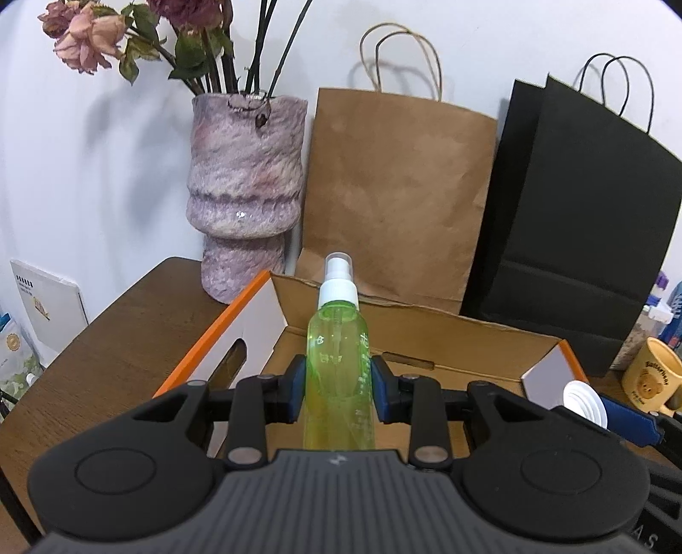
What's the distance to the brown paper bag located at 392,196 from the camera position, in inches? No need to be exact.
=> Roughly 13 inches from the viewpoint.
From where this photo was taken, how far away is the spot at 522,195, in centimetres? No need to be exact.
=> 27 centimetres from the camera.
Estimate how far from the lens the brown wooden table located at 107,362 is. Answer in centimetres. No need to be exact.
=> It's roughly 26 centimetres from the lens.
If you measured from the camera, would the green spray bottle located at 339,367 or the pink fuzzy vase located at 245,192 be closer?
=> Closer: the green spray bottle
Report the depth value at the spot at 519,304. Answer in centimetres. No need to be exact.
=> 32 centimetres.
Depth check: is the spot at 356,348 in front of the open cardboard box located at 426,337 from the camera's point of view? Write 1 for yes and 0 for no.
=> 1
